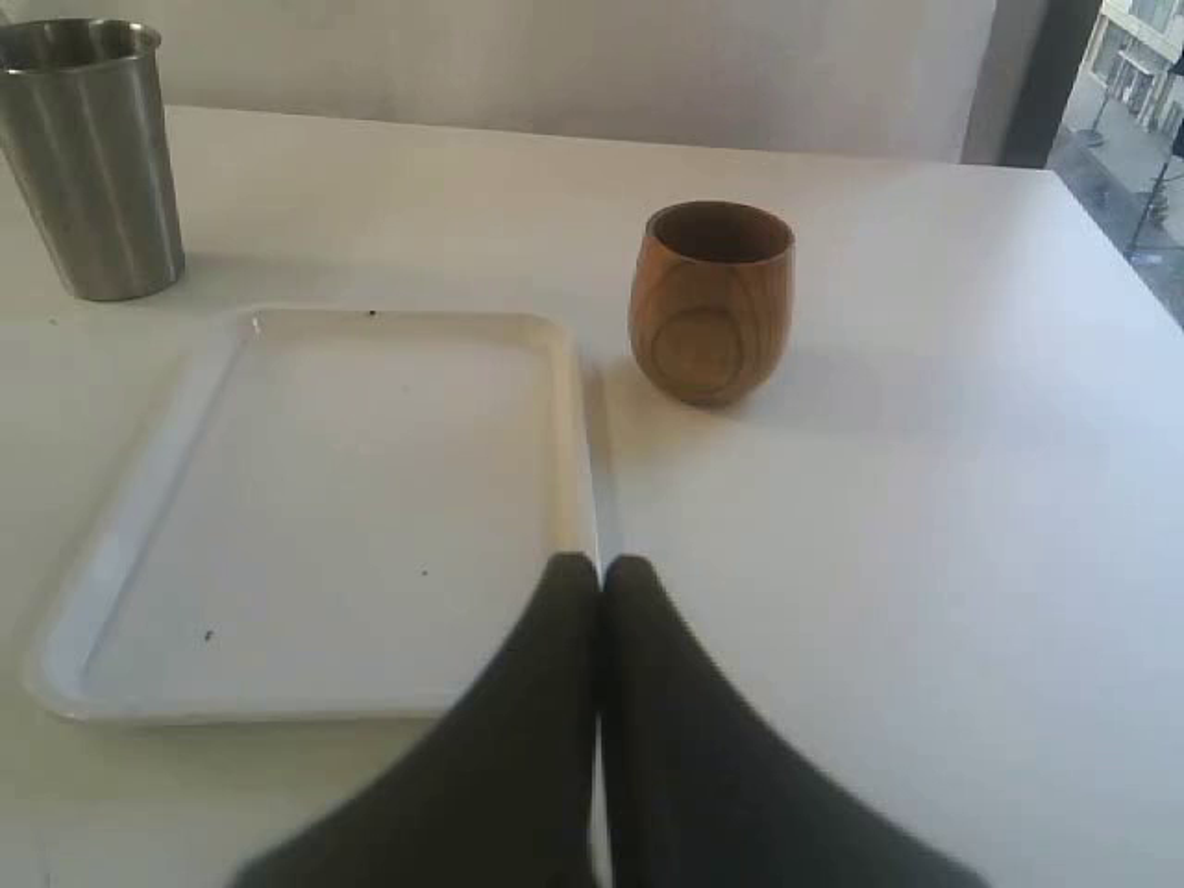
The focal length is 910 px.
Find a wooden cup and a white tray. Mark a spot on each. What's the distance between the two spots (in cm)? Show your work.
Wooden cup: at (713, 285), depth ~ 40.8 cm
White tray: at (346, 500), depth ~ 38.3 cm
Gap in the image plane ~ 18.3 cm
Depth gap = 40.8 - 38.3 = 2.5 cm
Straight-line distance = sqrt(gap in the image plane**2 + depth gap**2) = sqrt(18.3**2 + 2.5**2) = 18.5 cm
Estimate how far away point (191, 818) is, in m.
0.270
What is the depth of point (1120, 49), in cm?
258.4
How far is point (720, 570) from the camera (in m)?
0.361
